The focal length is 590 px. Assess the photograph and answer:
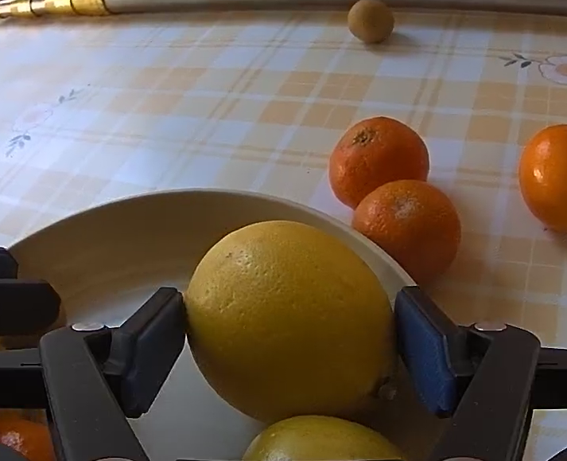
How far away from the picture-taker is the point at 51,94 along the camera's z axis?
1.244 ft

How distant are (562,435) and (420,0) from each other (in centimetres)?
27.9

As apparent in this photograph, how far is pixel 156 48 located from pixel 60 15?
0.532 ft

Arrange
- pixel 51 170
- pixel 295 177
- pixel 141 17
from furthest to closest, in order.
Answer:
pixel 141 17 > pixel 51 170 > pixel 295 177

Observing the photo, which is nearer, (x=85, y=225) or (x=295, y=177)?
(x=85, y=225)

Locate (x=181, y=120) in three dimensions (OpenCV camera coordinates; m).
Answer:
(-0.056, -0.059, 0.318)

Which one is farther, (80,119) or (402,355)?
(80,119)

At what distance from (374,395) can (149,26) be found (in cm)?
36.8

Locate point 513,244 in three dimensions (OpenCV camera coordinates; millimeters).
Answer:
(85, 7, 211)

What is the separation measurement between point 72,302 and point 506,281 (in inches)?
6.44

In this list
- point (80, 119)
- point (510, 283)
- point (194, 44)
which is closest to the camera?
point (510, 283)

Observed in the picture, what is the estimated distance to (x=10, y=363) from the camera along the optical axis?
0.294ft

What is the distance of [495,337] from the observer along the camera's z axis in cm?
9.7

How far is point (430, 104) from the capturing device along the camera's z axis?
28.4 cm

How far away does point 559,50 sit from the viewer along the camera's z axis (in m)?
0.293

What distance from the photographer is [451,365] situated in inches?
3.73

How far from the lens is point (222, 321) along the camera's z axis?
0.130 m

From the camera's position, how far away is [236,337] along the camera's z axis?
12.9 centimetres

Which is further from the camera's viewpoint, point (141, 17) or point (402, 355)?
point (141, 17)

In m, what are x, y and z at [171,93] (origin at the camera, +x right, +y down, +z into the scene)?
(-0.067, -0.080, 0.343)

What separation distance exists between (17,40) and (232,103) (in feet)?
0.906

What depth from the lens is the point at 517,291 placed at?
197 mm

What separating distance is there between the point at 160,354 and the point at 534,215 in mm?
161
